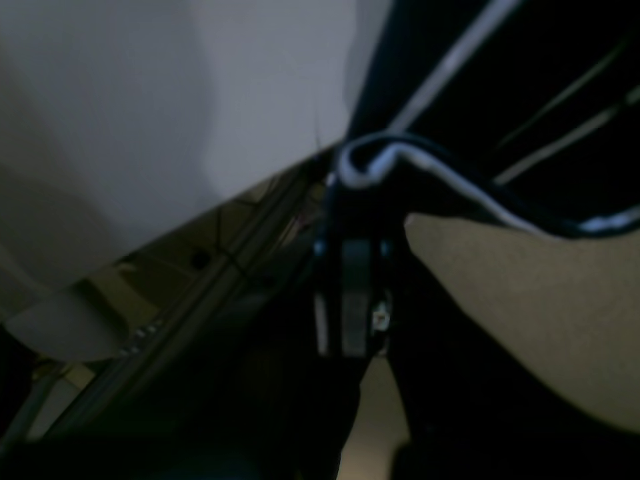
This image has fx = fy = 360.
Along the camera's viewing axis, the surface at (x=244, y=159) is 14.3 cm out.
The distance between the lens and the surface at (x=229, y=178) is 15.3 cm.
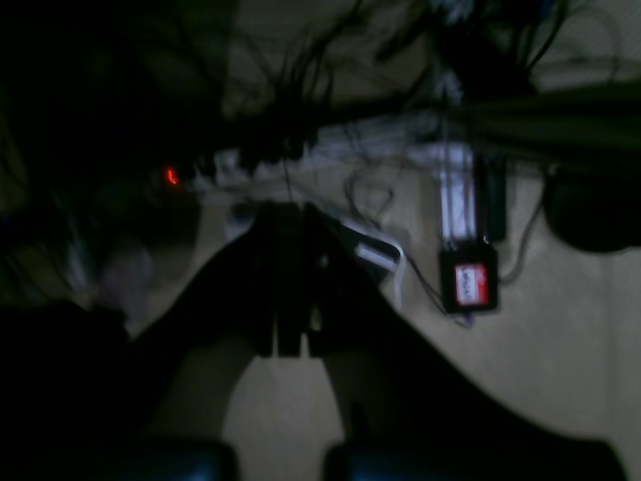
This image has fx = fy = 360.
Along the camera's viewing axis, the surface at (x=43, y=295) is 75.7 cm out.
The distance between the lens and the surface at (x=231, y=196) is 73.8 cm.
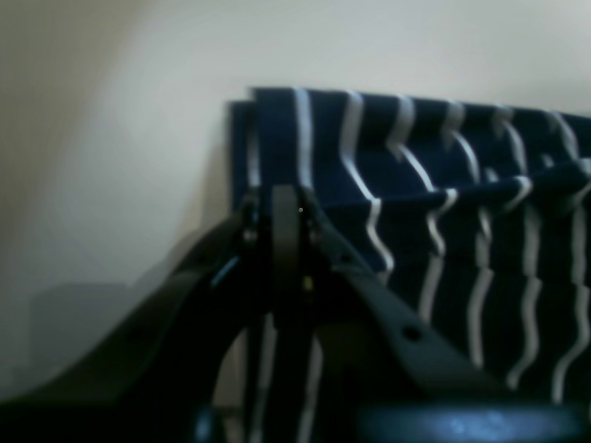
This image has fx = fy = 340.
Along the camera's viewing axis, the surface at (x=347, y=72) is 17.1 cm out.
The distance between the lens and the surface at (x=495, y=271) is 16.3 cm.
